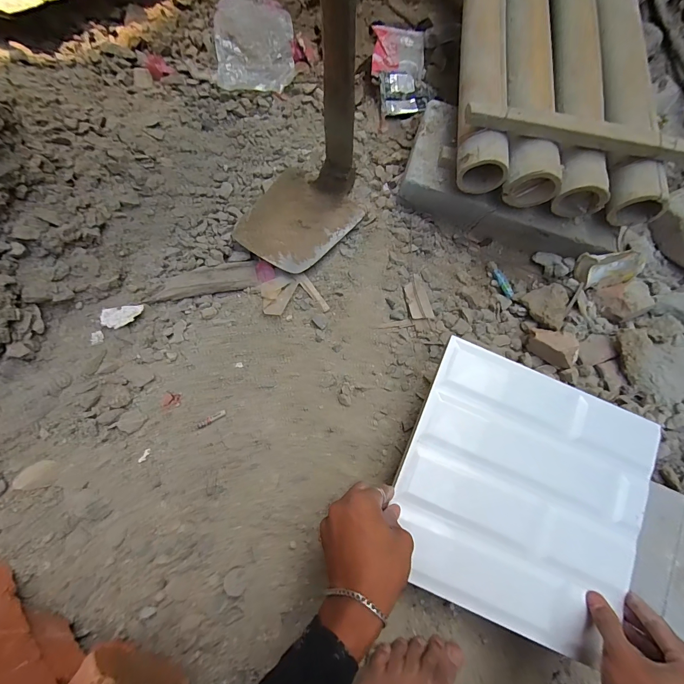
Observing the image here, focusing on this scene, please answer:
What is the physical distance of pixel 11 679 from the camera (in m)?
0.252

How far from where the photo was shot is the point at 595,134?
49.1cm

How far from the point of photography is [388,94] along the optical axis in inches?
27.90

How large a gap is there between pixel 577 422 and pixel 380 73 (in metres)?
0.739

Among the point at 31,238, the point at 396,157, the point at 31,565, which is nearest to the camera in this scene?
the point at 31,565

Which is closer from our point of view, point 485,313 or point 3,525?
point 3,525

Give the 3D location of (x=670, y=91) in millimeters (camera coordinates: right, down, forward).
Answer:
(706, -538, 737)

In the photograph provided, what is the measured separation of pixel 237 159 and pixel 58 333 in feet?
1.366

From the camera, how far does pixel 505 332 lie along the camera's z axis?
0.591 meters

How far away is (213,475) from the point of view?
430 millimetres

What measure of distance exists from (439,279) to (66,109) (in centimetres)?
64.0

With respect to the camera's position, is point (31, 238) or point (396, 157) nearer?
point (31, 238)

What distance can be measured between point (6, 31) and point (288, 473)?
0.862 m

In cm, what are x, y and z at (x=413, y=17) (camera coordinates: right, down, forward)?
(16.5, -74.4, 79.1)

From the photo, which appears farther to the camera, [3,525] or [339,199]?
[339,199]

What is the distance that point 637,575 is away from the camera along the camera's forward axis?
414mm

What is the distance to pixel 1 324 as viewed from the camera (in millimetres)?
377

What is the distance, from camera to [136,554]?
1.278 feet

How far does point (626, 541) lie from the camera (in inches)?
16.53

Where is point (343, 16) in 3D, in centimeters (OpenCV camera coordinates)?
(0.2, -32.8, 34.8)

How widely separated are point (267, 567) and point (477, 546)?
25.9 cm

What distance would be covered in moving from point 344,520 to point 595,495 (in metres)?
0.331

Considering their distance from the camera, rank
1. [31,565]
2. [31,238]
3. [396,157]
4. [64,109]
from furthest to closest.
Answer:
[396,157] > [64,109] > [31,238] > [31,565]
